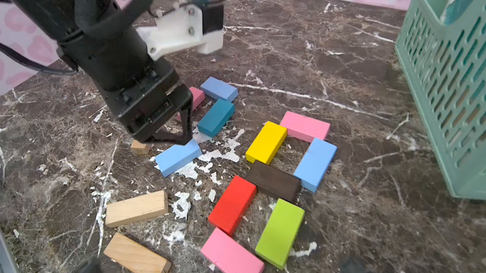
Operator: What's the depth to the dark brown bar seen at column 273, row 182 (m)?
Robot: 0.293 meters.
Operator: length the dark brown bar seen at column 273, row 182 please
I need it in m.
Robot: 0.061 meters.
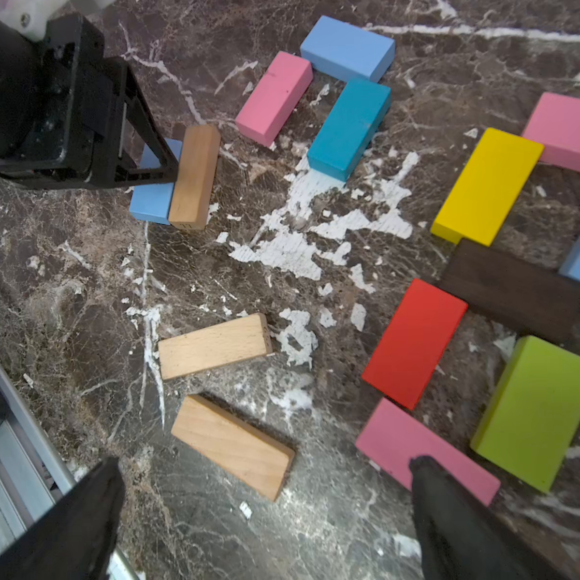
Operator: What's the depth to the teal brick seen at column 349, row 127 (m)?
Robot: 0.213 meters.
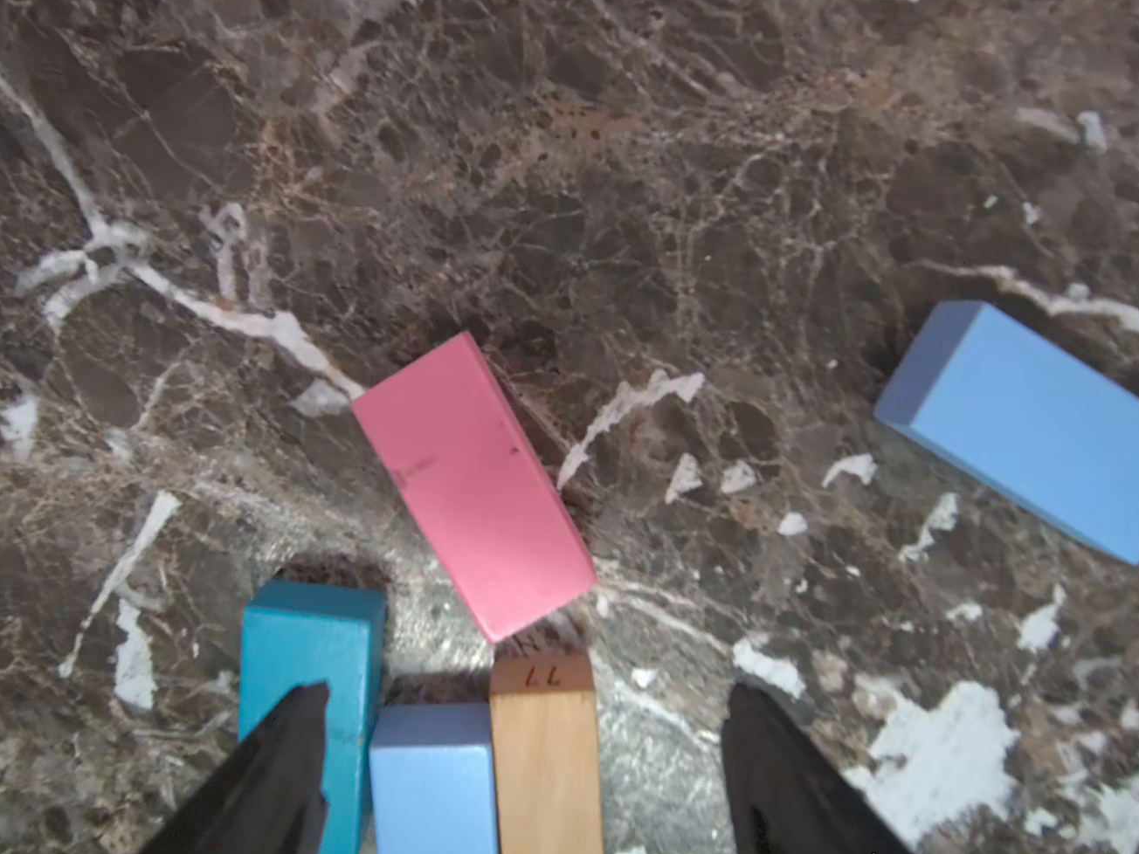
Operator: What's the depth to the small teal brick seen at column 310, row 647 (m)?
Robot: 0.134 meters.
